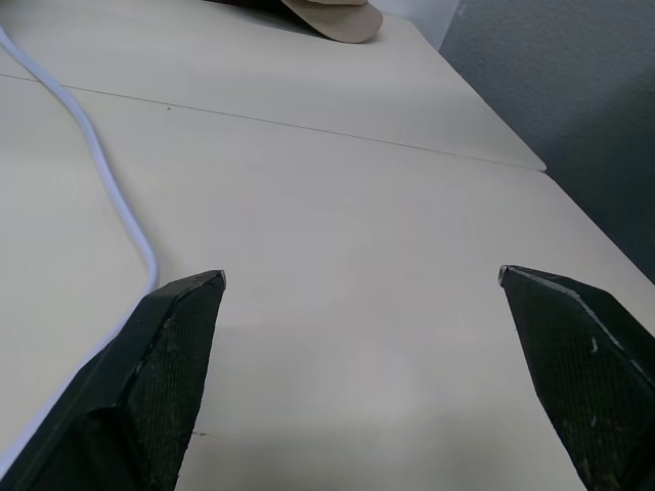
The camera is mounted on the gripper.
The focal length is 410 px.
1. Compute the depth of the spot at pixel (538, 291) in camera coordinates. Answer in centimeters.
around 8.5 cm
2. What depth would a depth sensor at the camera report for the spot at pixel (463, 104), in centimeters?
around 41.7 cm
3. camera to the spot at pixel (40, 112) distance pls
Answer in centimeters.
around 21.3 cm
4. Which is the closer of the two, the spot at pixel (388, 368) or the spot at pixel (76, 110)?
the spot at pixel (388, 368)
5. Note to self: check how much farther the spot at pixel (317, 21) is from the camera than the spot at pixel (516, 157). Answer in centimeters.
around 6.2 cm
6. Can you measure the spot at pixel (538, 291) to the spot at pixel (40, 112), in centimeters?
around 24.8 cm
